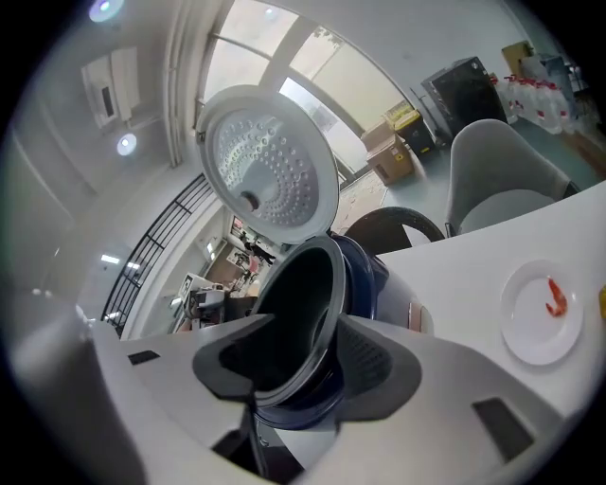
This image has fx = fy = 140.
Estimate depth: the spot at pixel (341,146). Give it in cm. Around 284.0 cm.
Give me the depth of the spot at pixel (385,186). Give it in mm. It's roughly 2130 mm from the lens.
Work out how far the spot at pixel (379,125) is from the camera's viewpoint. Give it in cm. 180.8 cm, roughly.
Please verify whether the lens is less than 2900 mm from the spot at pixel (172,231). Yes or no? no
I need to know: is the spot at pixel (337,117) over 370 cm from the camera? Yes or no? no
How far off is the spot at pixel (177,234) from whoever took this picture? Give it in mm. Close to 3632 mm.
